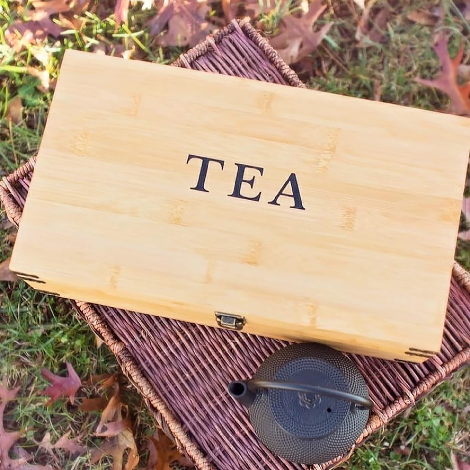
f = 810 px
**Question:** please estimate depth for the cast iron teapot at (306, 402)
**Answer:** 28.5in

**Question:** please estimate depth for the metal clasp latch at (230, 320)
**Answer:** 30.0in

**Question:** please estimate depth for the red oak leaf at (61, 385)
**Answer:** 38.1in

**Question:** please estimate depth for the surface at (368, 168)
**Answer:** 30.3in

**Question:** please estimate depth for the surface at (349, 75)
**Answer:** 41.7in

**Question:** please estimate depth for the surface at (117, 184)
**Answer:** 30.4in

